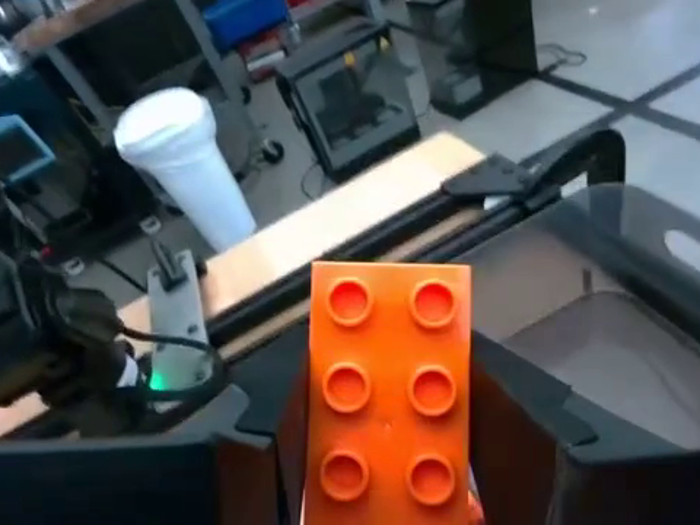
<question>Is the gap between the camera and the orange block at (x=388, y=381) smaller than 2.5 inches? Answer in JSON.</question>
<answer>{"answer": false}</answer>
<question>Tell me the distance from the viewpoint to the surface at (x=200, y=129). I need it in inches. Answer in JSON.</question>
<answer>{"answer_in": 63.0}</answer>
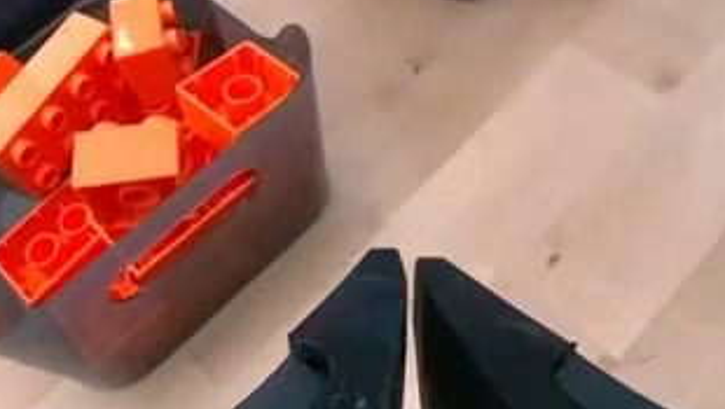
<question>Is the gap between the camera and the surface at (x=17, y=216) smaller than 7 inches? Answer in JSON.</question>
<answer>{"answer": false}</answer>
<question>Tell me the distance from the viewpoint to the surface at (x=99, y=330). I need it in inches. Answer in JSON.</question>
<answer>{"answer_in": 9.2}</answer>
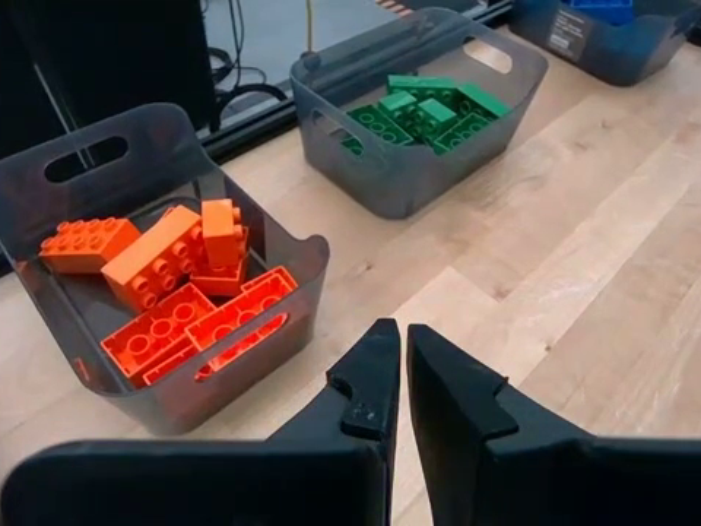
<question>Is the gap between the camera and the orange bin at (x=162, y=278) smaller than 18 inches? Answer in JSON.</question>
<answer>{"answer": true}</answer>
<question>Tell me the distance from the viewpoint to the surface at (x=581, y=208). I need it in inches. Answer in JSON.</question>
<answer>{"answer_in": 16.1}</answer>
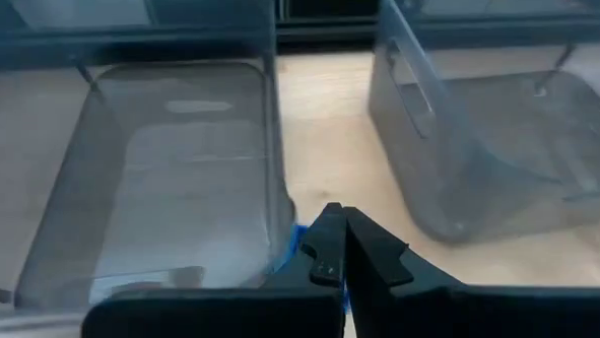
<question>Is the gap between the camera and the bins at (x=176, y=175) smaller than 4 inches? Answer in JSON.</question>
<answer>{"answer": false}</answer>
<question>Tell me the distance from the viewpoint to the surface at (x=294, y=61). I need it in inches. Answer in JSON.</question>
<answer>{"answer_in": 10.0}</answer>
